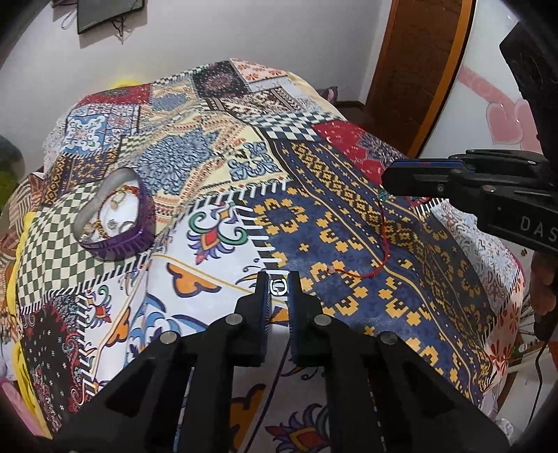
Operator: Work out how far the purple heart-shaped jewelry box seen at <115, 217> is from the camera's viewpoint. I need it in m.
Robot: Somewhere near 0.168 meters.
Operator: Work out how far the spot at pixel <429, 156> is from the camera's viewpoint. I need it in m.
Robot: Somewhere near 0.956 meters.
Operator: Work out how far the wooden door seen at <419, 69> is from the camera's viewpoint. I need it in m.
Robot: Somewhere near 1.108 meters.
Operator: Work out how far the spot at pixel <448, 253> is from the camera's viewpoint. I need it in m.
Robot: Somewhere near 0.161 meters.
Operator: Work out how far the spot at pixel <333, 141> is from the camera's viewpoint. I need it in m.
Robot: Somewhere near 0.280 meters.
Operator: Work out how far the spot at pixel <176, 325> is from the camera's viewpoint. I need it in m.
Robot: Somewhere near 0.110 meters.
